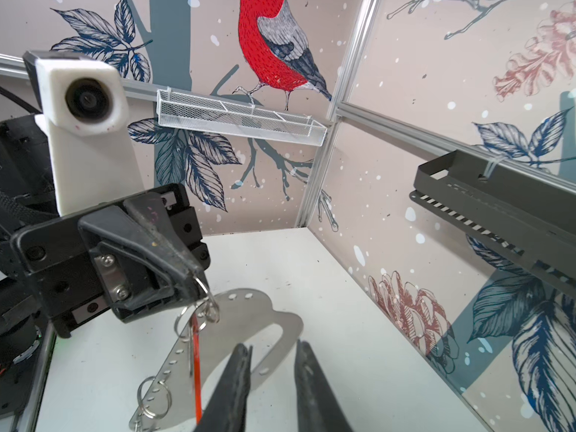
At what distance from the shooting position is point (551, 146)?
45.8 cm

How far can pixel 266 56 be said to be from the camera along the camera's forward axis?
2.169ft

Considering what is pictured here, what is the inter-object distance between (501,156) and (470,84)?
175 mm

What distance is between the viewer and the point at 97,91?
0.125 m

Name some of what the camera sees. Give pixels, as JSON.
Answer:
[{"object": "red-tagged key", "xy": [195, 362]}, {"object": "keyring", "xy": [213, 311]}]

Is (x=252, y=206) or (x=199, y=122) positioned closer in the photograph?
(x=199, y=122)

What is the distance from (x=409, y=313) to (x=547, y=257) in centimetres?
38.4

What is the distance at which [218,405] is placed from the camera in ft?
0.213

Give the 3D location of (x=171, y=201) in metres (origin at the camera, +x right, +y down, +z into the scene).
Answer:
(-0.090, -0.011, 0.186)

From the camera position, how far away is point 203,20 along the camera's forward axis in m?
0.556

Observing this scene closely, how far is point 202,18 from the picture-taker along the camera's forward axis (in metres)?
0.553

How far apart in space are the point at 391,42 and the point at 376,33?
6.6 centimetres

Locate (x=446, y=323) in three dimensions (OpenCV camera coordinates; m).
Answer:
(0.364, 0.232, 0.607)

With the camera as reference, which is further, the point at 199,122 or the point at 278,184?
the point at 278,184

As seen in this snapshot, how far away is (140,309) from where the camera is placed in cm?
14.1

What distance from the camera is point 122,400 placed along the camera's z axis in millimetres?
376

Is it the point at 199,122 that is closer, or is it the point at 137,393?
the point at 137,393

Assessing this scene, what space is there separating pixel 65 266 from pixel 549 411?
73.6 centimetres
